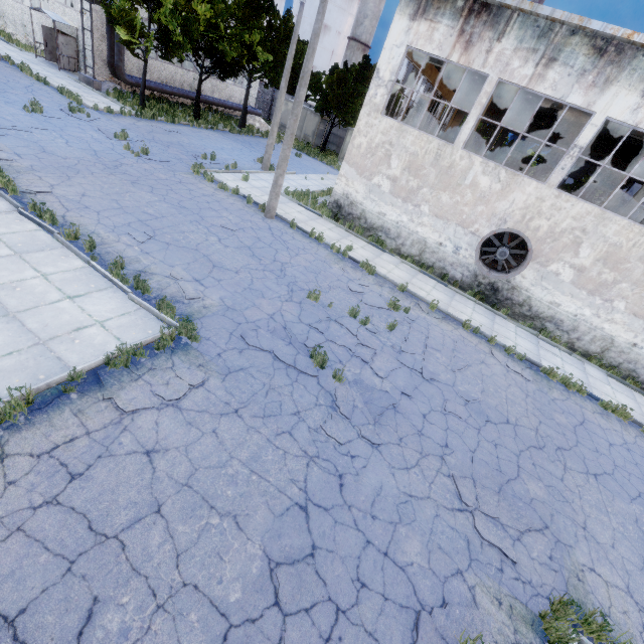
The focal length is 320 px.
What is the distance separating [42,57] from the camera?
25.8 meters

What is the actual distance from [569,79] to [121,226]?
53.7 feet

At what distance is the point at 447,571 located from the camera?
5195 millimetres

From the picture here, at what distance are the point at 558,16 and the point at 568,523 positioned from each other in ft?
50.9

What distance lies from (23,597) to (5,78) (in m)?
26.3

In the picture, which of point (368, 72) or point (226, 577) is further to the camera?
point (368, 72)

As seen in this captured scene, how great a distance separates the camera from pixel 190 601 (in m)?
3.90

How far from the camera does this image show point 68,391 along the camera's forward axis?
525 centimetres

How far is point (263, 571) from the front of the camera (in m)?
4.38

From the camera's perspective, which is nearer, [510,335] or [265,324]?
[265,324]

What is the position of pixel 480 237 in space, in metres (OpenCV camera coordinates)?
(7.32, -3.88, 14.88)

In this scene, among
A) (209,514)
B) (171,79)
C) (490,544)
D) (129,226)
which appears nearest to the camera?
(209,514)

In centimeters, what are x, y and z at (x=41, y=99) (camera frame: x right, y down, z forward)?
(-1508, -1199, 1733)

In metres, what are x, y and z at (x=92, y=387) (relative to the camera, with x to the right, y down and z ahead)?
(-3.99, 1.14, 5.59)

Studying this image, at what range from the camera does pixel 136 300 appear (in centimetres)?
750

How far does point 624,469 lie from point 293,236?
44.1ft

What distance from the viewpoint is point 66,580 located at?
3688 millimetres

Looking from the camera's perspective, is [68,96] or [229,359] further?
[68,96]

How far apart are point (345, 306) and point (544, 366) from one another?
7.84 meters

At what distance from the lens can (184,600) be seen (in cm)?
389

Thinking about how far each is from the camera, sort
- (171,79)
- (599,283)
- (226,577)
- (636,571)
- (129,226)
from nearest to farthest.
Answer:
(226,577) → (636,571) → (129,226) → (599,283) → (171,79)

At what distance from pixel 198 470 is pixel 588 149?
103 ft

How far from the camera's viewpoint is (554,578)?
18.8 feet
